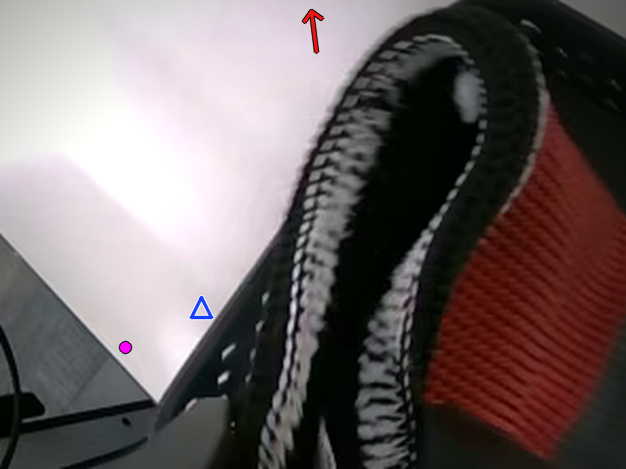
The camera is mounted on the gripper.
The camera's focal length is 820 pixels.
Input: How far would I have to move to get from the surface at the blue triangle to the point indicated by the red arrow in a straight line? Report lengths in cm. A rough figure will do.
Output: Approx. 13cm
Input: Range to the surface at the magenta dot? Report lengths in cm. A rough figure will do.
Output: Approx. 35cm
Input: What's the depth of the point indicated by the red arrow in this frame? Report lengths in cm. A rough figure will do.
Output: Approx. 33cm
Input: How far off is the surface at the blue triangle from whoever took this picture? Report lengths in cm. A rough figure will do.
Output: Approx. 34cm
